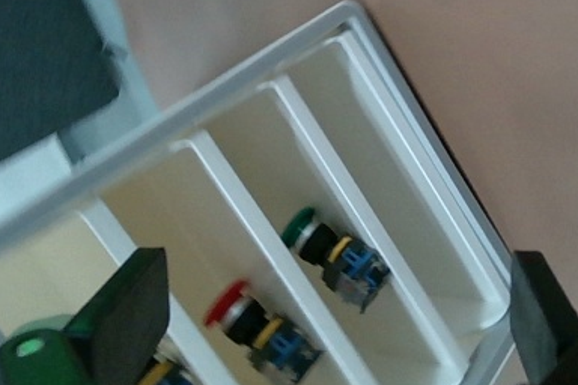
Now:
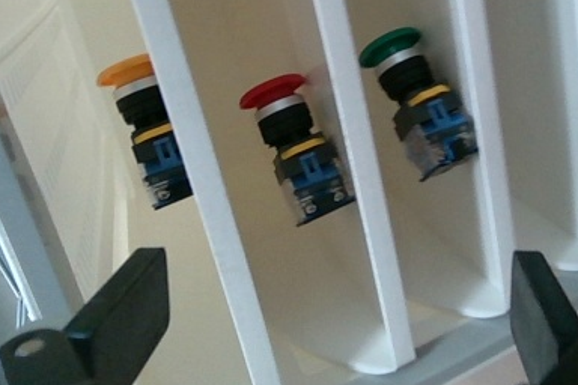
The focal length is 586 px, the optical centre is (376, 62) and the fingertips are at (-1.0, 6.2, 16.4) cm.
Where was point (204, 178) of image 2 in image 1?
[219, 381]
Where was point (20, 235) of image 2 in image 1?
out of view
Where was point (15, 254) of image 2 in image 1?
out of view
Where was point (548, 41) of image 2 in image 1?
[399, 173]
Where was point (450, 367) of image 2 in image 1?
out of view
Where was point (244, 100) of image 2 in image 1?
[205, 320]
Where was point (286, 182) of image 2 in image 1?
[267, 365]
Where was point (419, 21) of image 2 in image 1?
[309, 201]
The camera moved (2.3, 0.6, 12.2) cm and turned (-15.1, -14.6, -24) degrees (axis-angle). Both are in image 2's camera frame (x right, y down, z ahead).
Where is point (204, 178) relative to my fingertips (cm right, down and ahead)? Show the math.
In image 1: (219, 381)
Lens distortion: small
Corrected for the turn = (219, 381) rotated by (15.1, 14.6, 24) degrees = (305, 147)
Disparity in x = 305 - 204 = 101 px
Pixels from centre = 305 - 376 = -71 px
Depth = (focal length · move right - pixels from centre · move ahead) / disparity = (586 · 2.3 - (-71) · 12.2) / 101 = (1347.8 - (-866.2)) / 101 = 2214 / 101 = 21.9 cm
Right of the camera = (x - centre x) · depth / focal length = (204 - 376) · 21.9 / 586 = -6.4 cm
Down from the camera = (y - centre y) · depth / focal length = (178 - 62) · 21.9 / 586 = 4.3 cm
From the fingertips = (right, down, depth) - fingertips = (-6.4, 4.3, 21.9) - (-1.0, 6.2, 16.4) = (-5.4, -1.9, 5.5) cm
If I closed now, would that point be between the fingertips? no
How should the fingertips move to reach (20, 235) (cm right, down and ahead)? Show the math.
In image 1: out of view, so can't triangulate
Estimated depth ≈ 20.1 cm
Right of the camera ≈ -12.4 cm
Down from the camera ≈ 6.0 cm
From the fingertips = (right, down, depth) - fingertips = (-12.4, 6.0, 20.1) - (-1.0, 6.2, 16.4) = (-11.4, -0.2, 3.7) cm
If I closed now, would that point be between the fingertips? no
